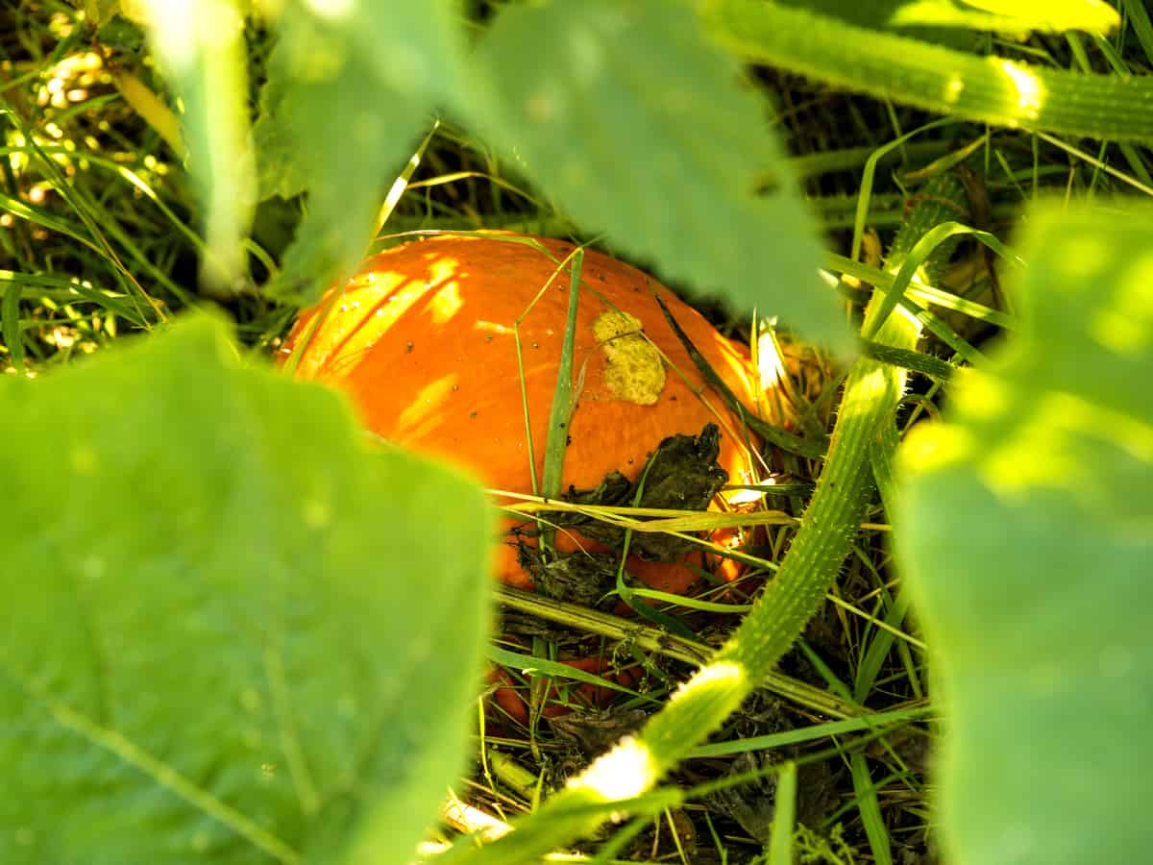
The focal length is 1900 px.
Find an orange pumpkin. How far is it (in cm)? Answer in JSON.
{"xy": [477, 375], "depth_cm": 86.1}
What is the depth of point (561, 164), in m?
0.539
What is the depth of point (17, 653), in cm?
60.9
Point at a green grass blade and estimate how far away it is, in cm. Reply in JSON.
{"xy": [561, 391], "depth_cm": 84.5}
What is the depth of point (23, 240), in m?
1.074
